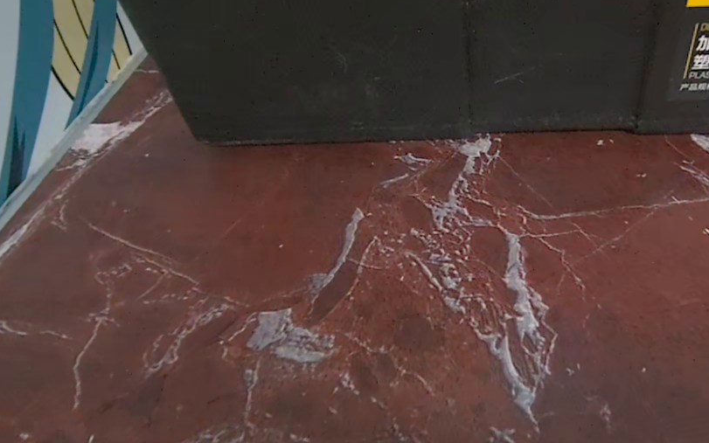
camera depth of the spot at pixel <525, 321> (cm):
20.4
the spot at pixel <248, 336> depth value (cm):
22.5
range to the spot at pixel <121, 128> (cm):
31.0
